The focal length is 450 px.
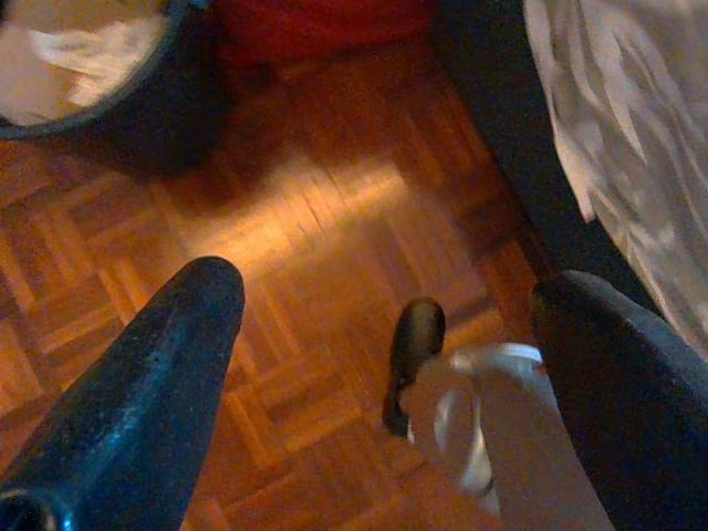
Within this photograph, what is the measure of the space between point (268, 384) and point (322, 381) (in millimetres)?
78

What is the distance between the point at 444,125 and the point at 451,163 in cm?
5.5

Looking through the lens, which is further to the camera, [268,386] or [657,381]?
[268,386]

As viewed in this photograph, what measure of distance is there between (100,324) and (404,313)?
0.436 m

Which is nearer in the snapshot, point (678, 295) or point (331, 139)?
point (678, 295)

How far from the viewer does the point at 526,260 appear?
2.079 ft

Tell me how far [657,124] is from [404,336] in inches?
15.69

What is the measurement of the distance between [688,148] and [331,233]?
42.8 centimetres

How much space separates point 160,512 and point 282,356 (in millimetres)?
598

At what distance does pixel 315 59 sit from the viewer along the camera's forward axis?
2.081ft

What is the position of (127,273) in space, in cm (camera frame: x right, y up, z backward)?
(-32.5, -1.7, -64.9)

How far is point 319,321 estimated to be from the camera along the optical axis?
25.43 inches

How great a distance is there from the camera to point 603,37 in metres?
0.304

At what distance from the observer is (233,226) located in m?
0.649

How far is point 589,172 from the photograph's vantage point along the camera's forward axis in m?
0.391

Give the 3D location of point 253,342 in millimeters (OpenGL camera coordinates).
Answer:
(-144, -115, -650)

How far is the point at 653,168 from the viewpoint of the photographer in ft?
1.103

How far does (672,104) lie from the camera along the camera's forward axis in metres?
0.293

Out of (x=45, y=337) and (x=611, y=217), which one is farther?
(x=45, y=337)

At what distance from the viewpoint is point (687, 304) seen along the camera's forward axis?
38.3 centimetres

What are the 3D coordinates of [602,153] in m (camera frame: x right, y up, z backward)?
(0.203, 0.089, -0.367)

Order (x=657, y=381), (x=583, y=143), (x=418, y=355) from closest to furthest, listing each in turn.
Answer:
1. (x=657, y=381)
2. (x=583, y=143)
3. (x=418, y=355)

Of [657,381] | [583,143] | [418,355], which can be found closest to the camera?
[657,381]
